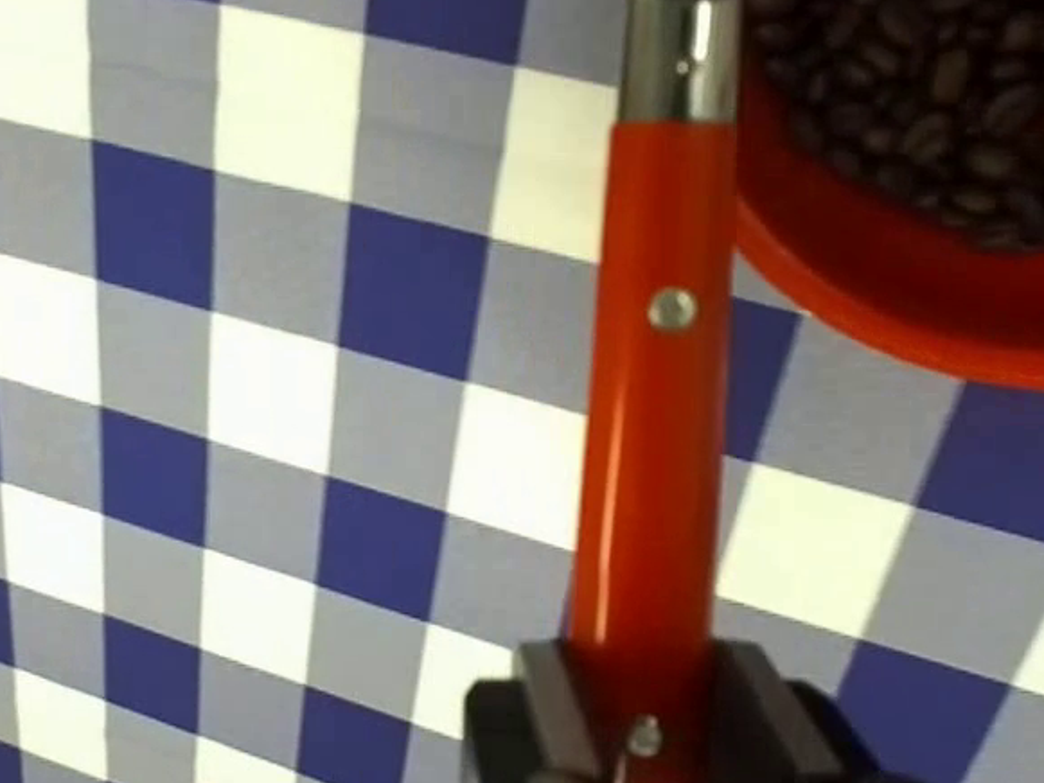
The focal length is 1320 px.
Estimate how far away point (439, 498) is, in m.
0.399
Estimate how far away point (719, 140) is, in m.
0.147
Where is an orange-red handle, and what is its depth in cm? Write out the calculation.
Position in the image: (667, 245)
Edge pixels: (584, 476), (719, 484)
Size in pixels = sqrt((719 - 584)^2 + (484 - 476)^2) = 135 px
Actual size ≈ 1.6 cm
Depth = focal length * actual size / size in pixels = 1320 * 1.6 / 135 = 15.6 cm
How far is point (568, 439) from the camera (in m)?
0.370
